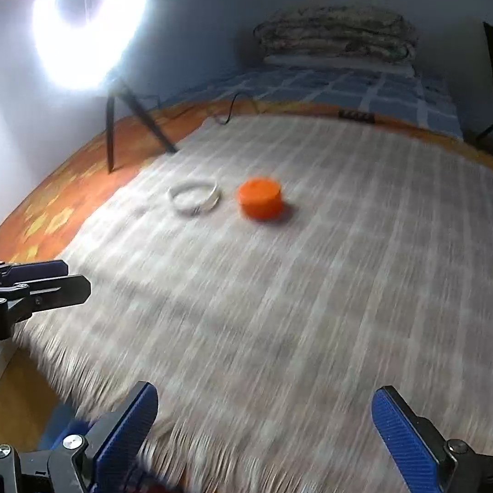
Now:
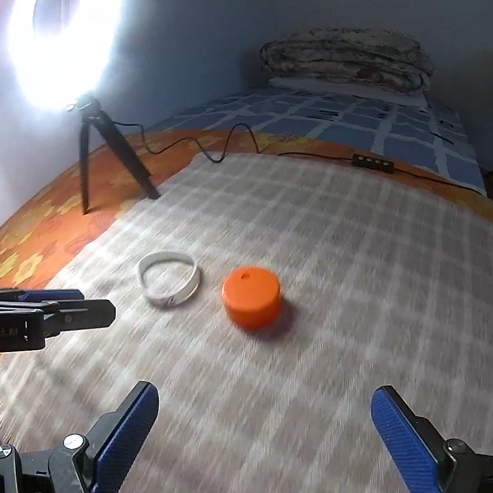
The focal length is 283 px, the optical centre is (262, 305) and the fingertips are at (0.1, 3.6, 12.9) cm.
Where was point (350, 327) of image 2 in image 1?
[337, 215]
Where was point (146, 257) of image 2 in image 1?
[174, 186]
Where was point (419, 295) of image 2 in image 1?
[393, 197]
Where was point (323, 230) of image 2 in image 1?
[315, 159]
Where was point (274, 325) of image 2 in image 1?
[279, 217]
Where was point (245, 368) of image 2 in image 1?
[257, 244]
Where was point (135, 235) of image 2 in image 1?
[161, 177]
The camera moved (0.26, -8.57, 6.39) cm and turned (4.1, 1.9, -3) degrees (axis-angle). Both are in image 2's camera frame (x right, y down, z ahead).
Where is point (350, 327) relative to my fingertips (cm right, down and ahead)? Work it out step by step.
Same point in image 1: (337, 215)
Lens distortion: too large to triangulate
Estimated depth: about 21.4 cm
Right of the camera: about 6.9 cm
Down from the camera: about 1.7 cm
Offset = (right, down, depth) - fingertips = (6.9, 1.7, 21.4) - (0.1, 3.6, 12.9) = (6.8, -1.9, 8.5) cm
Between the fingers? no
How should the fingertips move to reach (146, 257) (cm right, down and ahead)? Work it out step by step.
Same point in image 1: (174, 186)
Lens distortion: too large to triangulate
Estimated depth: about 27.3 cm
Right of the camera: about -12.1 cm
Down from the camera: about -5.0 cm
Offset = (right, down, depth) - fingertips = (-12.1, -5.0, 27.3) - (0.1, 3.6, 12.9) = (-12.2, -8.6, 14.4) cm
Between the fingers? no
